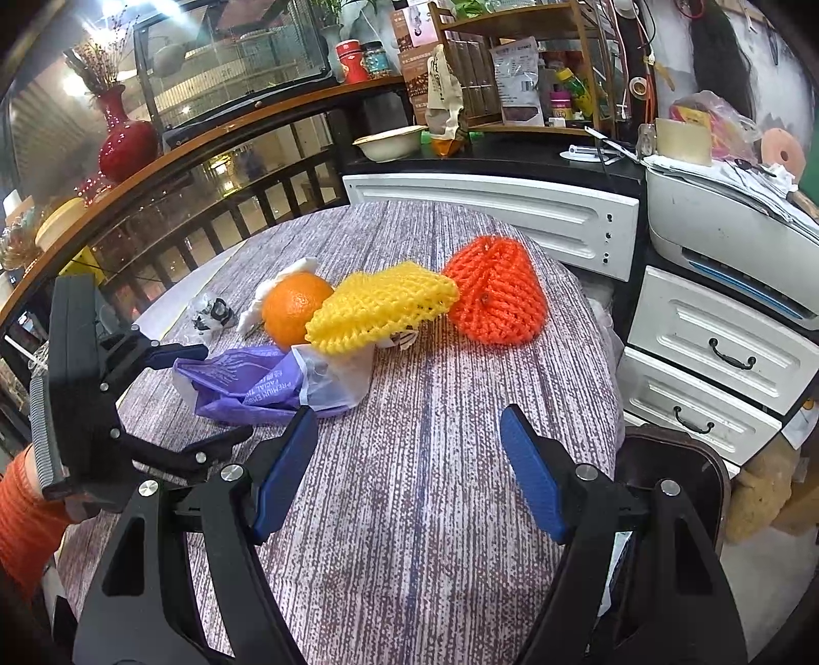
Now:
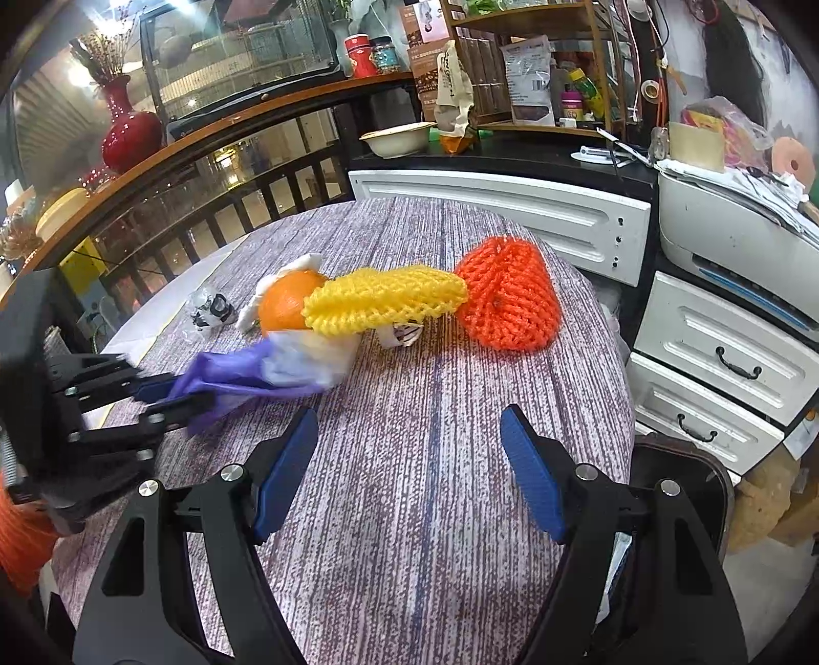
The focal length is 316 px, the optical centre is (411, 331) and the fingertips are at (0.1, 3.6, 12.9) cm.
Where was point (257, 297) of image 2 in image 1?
[256, 302]
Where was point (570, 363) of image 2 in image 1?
[556, 355]
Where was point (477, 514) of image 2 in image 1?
[467, 498]
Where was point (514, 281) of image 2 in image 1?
[500, 278]
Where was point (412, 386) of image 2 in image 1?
[404, 380]
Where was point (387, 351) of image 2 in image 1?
[381, 349]
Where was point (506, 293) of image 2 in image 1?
[493, 290]
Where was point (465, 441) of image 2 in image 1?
[454, 430]
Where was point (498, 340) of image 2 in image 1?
[486, 335]
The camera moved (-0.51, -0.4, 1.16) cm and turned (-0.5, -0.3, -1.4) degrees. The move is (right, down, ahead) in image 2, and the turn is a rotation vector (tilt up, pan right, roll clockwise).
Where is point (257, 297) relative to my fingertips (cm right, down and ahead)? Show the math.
Match in image 1: (256, 302)
Lens distortion: small
With the camera's turn undone = (256, 302) rotated by (0.5, 0.3, 1.4) degrees = (259, 296)
Shift in x = 259 - 257 = 2 px, too small to triangulate
Estimated depth ~ 27.3 cm
Right of the camera ~ -14.6 cm
Down from the camera ~ -3.2 cm
Offset = (right, down, depth) - fingertips = (-14.6, -3.2, 27.3) - (0.1, 3.6, 12.9) = (-14.7, -6.8, 14.4) cm
Between the fingers? no
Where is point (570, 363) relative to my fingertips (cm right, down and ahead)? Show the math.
Match in image 1: (556, 355)
Lens distortion: too large to triangulate
Estimated depth ~ 18.7 cm
Right of the camera ~ 10.5 cm
Down from the camera ~ 2.1 cm
Offset = (right, down, depth) - fingertips = (10.5, 2.1, 18.7) - (0.1, 3.6, 12.9) = (10.4, -1.5, 5.8) cm
Between the fingers? no
